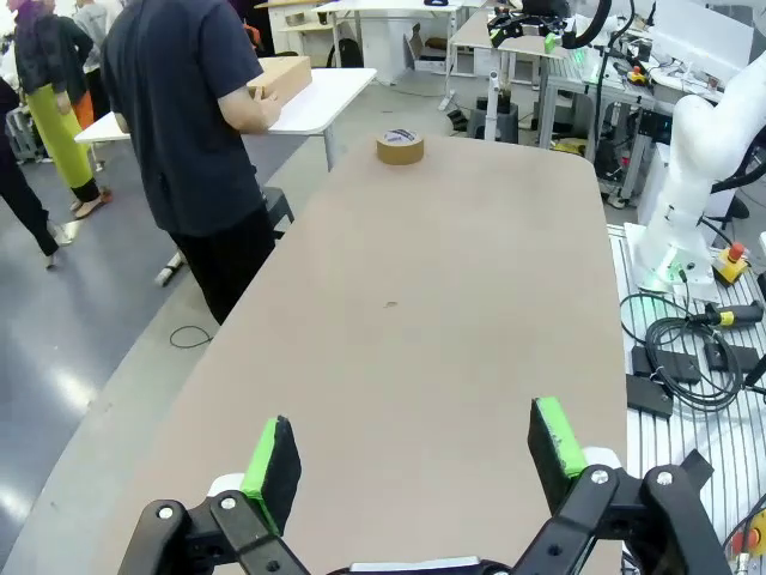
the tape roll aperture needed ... 4.2 in
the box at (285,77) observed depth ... 50.0 in
